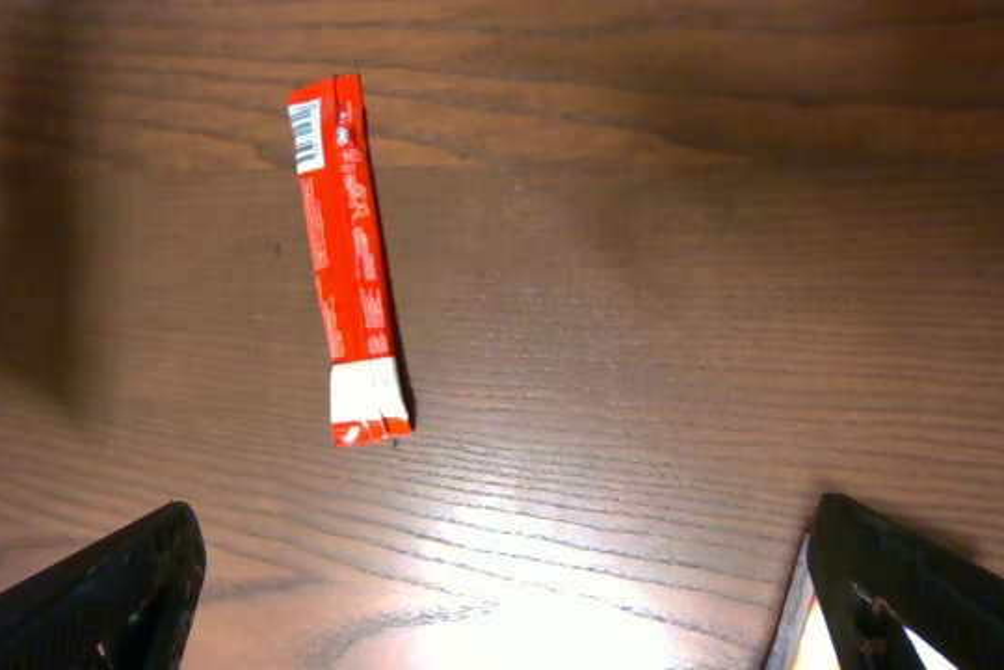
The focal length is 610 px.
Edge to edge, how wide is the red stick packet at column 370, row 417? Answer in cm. Approx. 2.8cm
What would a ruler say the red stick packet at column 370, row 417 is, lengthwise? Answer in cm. Approx. 15.6cm
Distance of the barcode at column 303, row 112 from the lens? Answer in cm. Approx. 26.0cm
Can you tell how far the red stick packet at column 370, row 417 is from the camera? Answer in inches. Approx. 10.0in
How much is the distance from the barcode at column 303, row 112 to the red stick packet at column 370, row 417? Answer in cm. Approx. 13.5cm
